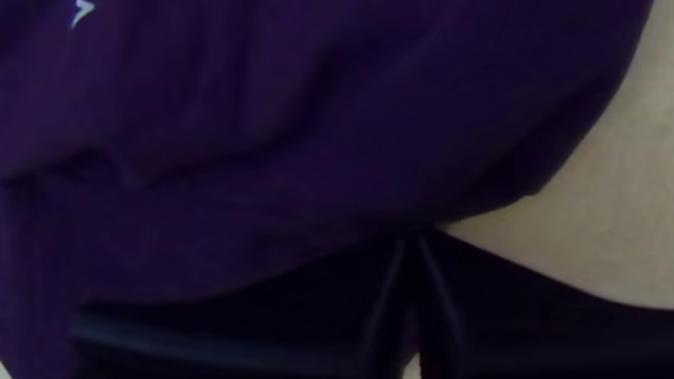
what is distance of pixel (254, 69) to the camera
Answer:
In this image, the depth of pixel (254, 69) is roughly 11.0 cm.
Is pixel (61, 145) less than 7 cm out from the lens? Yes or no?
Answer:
no
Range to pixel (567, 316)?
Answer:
From where the picture was taken, pixel (567, 316) is about 4.8 cm away.
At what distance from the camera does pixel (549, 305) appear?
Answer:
In this image, the depth of pixel (549, 305) is roughly 5.3 cm.
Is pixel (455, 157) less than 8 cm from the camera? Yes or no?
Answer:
no
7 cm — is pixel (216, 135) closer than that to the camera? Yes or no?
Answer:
no
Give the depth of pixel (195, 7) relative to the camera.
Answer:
Relative to the camera, pixel (195, 7) sits at a depth of 10.9 cm.
